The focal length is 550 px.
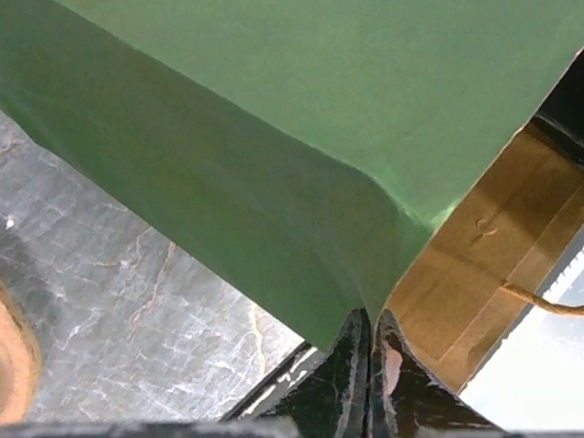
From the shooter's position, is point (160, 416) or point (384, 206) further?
point (160, 416)

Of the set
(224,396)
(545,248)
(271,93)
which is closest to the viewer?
(271,93)

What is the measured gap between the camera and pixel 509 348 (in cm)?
43.0

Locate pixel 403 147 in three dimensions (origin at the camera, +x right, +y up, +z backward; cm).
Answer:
(1.8, 1.2, -8.8)

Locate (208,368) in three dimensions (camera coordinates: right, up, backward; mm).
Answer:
(-50, -91, -342)

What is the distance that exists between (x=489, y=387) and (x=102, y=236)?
1.007 ft

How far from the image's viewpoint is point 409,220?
8.5 cm

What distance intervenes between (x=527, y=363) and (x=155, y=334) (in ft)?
0.99

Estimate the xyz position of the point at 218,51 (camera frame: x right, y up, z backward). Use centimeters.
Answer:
(-1.3, 3.1, -10.8)

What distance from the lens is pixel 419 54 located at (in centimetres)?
9.7

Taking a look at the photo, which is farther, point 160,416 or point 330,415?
point 160,416

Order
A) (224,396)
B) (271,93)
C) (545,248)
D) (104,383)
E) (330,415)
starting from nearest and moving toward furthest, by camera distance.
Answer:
(330,415) < (271,93) < (545,248) < (104,383) < (224,396)

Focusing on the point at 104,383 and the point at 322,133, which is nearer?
the point at 322,133

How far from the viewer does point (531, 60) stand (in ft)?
0.30

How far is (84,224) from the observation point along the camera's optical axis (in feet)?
1.06

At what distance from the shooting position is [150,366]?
33.0cm

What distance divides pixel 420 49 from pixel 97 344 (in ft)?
0.91

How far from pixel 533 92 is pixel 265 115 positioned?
0.05 m

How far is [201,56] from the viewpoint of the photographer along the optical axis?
108 mm

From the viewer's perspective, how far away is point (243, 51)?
0.11 meters

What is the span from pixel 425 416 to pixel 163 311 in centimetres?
27.8

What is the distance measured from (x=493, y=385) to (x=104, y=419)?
0.29 meters

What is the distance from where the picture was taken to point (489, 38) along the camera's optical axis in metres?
0.10
